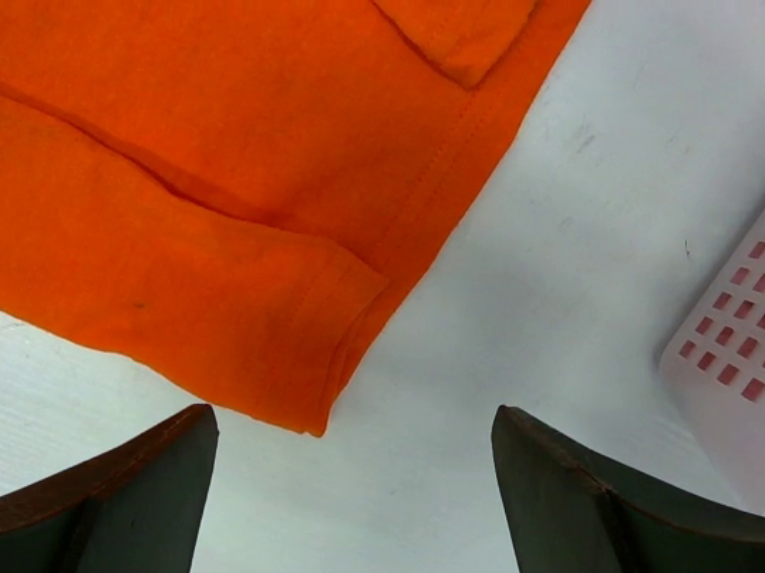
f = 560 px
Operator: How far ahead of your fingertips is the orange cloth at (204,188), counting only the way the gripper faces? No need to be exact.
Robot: The orange cloth at (204,188): 7 centimetres.
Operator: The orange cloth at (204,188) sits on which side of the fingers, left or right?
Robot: For the orange cloth at (204,188), it's left.
